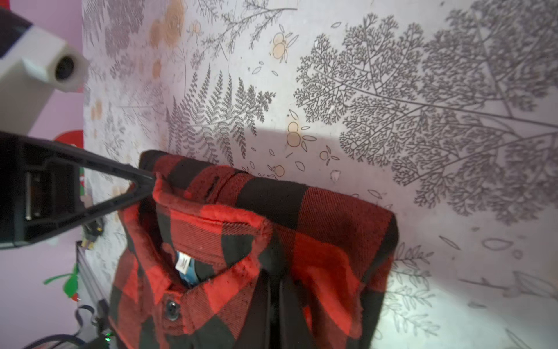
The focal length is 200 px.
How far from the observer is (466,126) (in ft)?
0.283

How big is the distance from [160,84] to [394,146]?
25.6cm

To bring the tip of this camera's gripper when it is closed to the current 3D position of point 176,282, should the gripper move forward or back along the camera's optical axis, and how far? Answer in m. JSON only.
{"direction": "forward", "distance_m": 0.045}

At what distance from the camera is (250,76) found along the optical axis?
6.13 inches

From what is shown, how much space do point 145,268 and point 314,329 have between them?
137 mm

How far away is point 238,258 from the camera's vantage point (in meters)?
0.106

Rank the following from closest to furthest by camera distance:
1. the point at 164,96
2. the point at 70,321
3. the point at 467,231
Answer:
the point at 467,231, the point at 164,96, the point at 70,321

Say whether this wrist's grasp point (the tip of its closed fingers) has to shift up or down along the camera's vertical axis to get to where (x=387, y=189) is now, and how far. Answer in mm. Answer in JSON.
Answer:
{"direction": "up", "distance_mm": 41}

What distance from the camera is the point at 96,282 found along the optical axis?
450 millimetres

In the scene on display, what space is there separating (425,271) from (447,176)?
0.046 meters

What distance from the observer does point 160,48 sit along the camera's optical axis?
232mm

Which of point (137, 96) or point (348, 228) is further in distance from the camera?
point (137, 96)

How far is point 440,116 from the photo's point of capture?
0.299ft

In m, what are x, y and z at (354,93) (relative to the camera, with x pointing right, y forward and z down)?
(0.045, 0.112, -0.041)

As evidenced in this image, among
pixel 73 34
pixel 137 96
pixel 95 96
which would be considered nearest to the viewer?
pixel 137 96

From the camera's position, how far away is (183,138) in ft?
0.701

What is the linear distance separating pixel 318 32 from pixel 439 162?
97 millimetres

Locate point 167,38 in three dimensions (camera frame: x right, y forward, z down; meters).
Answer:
(-0.123, 0.222, -0.140)

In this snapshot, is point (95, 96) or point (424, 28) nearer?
point (424, 28)

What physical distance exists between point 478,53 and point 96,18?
1.779 ft

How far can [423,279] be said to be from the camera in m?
0.098

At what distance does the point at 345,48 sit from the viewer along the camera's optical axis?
0.371 ft

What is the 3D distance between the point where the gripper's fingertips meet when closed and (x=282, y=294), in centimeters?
2.0

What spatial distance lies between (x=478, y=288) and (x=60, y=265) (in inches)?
32.41

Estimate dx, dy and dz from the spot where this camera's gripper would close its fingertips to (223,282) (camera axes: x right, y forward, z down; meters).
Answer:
(-0.027, 0.010, 0.005)

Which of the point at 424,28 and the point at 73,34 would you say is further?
the point at 73,34

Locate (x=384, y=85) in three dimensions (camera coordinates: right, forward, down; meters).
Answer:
(0.057, 0.103, -0.042)
